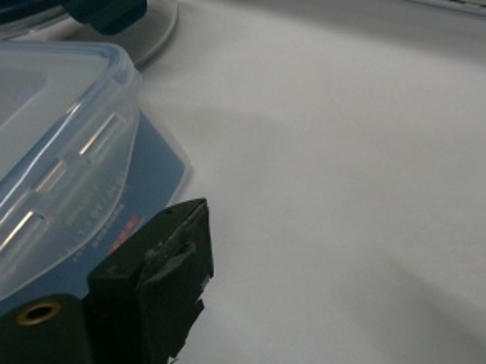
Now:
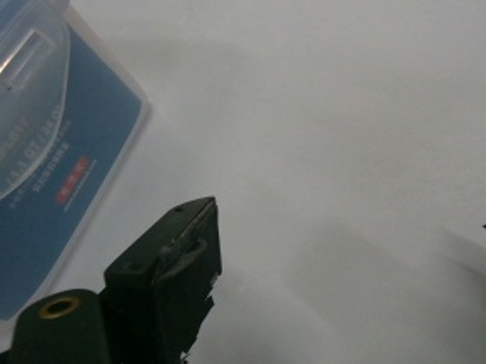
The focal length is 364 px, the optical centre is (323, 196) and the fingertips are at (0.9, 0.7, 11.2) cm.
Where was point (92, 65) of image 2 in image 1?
[151, 138]
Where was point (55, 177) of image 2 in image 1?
[110, 234]
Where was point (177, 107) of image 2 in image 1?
[216, 170]
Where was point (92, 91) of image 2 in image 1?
[149, 159]
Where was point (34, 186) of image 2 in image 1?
[93, 242]
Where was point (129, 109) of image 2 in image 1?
[174, 172]
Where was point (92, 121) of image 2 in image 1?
[145, 184]
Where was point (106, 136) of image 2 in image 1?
[153, 196]
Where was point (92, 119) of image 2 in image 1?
[145, 182]
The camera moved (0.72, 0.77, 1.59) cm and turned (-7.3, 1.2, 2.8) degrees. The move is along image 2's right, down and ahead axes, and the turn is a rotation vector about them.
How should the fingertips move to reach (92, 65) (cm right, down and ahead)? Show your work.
Match in image 1: (151, 138)
Lens distortion: small
With the camera's turn undone = (151, 138) rotated by (7.3, -1.2, -2.8) degrees = (133, 97)
Disparity in x = 133 - 92 = 41 px
Pixels from centre = 133 - 323 = -190 px
Depth = (focal length × move right - pixels from centre × move ahead) / disparity = (364 × 0.72 - (-190) × 1.59) / 41 = (262.08 - (-302.1)) / 41 = 564.18 / 41 = 13.8 cm
Right of the camera = (x - centre x) × depth / focal length = (92 - 323) × 13.8 / 364 = -8.8 cm
Down from the camera = (y - centre y) × depth / focal length = (65 - 196) × 13.8 / 364 = -5.0 cm
From the fingertips = (right, down, depth) - fingertips = (-8.8, -5.0, 13.8) - (0.9, 0.7, 11.2) = (-9.7, -5.7, 2.6) cm
Between the fingers? no
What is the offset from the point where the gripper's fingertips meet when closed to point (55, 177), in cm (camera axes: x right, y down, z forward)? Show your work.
Match in image 1: (110, 234)
Lens distortion: small
With the camera's turn undone = (110, 234) rotated by (7.3, -1.2, -2.8) degrees = (102, 198)
Disparity in x = 102 - 55 = 47 px
Pixels from centre = 102 - 323 = -221 px
Depth = (focal length × move right - pixels from centre × move ahead) / disparity = (364 × 0.72 - (-221) × 1.59) / 47 = (262.08 - (-351.39)) / 47 = 613.47 / 47 = 13.1 cm
Right of the camera = (x - centre x) × depth / focal length = (55 - 323) × 13.1 / 364 = -9.6 cm
Down from the camera = (y - centre y) × depth / focal length = (177 - 196) × 13.1 / 364 = -0.7 cm
From the fingertips = (right, down, depth) - fingertips = (-9.6, -0.7, 13.1) - (0.9, 0.7, 11.2) = (-10.5, -1.4, 1.9) cm
Between the fingers? no
